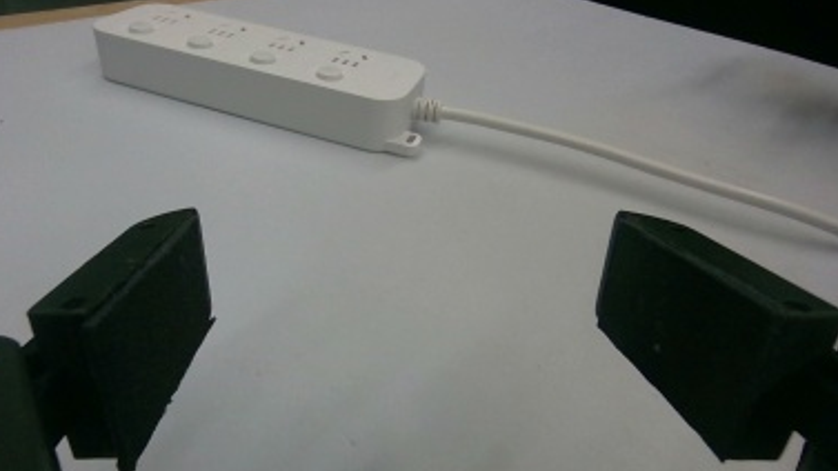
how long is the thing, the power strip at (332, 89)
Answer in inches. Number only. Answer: 7.7
